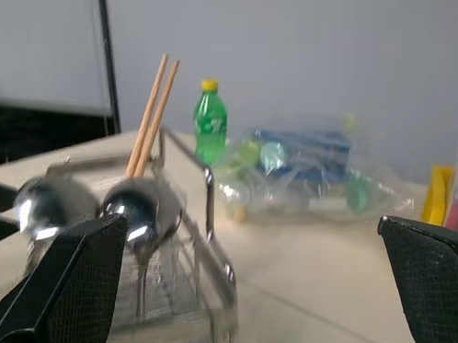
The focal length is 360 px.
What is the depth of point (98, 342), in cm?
7.7
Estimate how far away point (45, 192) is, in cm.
18.5
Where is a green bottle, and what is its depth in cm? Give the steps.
Location: (210, 116)
Edge pixels: (194, 121), (226, 121)
Apparent size = 226 − 194 = 32 px
Actual size ≈ 5.6 cm
Depth = focal length × actual size / apparent size = 360 × 5.6 / 32 = 63.0 cm
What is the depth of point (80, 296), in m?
0.07
